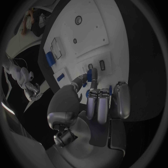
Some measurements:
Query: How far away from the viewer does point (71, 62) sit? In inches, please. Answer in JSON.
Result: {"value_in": 7.1}
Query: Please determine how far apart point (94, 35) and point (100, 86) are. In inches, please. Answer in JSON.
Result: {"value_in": 5.3}
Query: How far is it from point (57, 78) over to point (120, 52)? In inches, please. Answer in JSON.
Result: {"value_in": 9.7}
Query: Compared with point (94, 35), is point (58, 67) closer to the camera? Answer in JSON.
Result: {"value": false}
